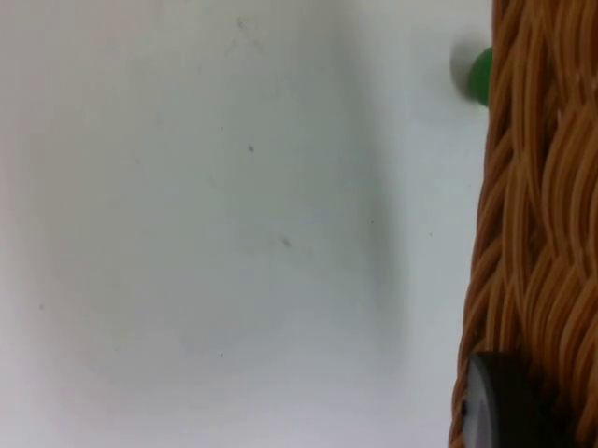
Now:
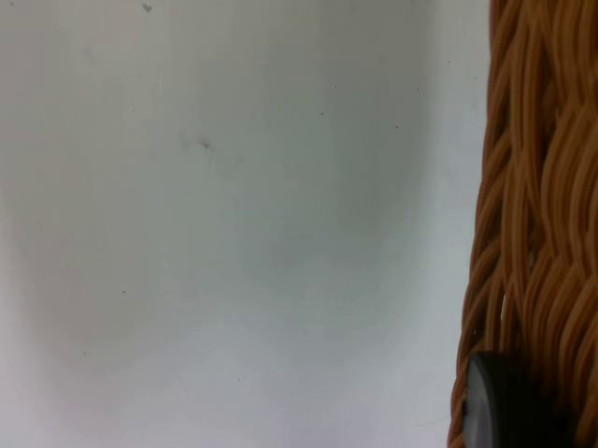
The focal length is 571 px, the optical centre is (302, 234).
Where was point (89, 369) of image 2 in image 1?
[191, 420]
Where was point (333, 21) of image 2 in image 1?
[379, 155]
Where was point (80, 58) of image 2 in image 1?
[204, 180]
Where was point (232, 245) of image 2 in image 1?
[303, 324]
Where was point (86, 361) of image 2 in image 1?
[189, 413]
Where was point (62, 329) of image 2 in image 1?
[174, 384]
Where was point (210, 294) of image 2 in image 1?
[286, 364]
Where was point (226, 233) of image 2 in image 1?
[299, 313]
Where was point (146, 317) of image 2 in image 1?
[236, 379]
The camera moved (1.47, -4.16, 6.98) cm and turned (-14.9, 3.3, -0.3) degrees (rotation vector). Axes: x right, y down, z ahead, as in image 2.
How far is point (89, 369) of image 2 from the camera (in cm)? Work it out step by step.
Match in image 1: (191, 420)
Lens distortion: small
Corrected for the turn = (191, 420) rotated by (14.9, -3.3, 0.3) degrees = (162, 266)
Parallax in y = 266 - 369 = -103 px
Pixels from centre = 266 - 234 = 32 px
Depth = (focal length * move down - pixels from centre * move ahead) / parallax = (571 * (-4.16) - 32 * 6.98) / (-103) = (-2375.36 - 223.36) / (-103) = -2598.72 / (-103) = 25.2 cm
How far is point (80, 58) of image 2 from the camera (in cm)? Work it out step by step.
Match in image 1: (204, 180)
Lens distortion: small
Corrected for the turn = (204, 180) rotated by (14.9, -3.3, 0.3) degrees = (163, 20)
Parallax in x = 163 - 80 = 83 px
Pixels from centre = 163 - 302 = -139 px
Depth = (focal length * move right - pixels from centre * move ahead) / parallax = (571 * 1.47 - (-139) * 6.98) / 83 = (839.37 - (-970.22)) / 83 = 1809.59 / 83 = 21.8 cm
